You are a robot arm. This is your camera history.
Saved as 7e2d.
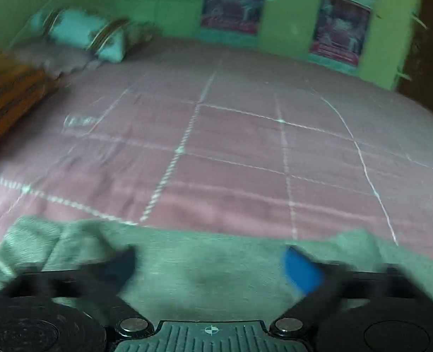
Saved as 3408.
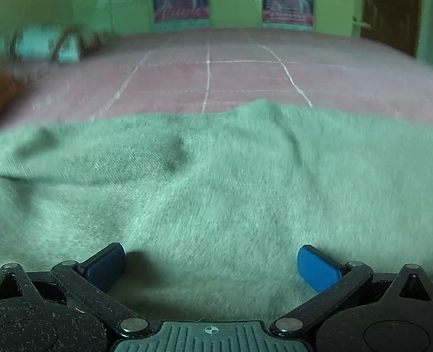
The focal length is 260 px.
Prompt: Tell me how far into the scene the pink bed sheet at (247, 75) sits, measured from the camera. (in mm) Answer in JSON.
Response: {"answer_mm": 458}

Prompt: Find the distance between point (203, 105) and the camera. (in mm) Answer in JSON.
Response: {"answer_mm": 357}

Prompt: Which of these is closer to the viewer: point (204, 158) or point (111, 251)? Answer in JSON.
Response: {"answer": "point (111, 251)"}

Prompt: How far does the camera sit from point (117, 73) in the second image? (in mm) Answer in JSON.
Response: {"answer_mm": 515}

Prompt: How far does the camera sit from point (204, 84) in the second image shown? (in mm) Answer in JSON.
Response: {"answer_mm": 426}

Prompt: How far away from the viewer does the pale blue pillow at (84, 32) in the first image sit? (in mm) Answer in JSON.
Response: {"answer_mm": 632}

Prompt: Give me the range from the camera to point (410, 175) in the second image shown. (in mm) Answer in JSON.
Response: {"answer_mm": 205}

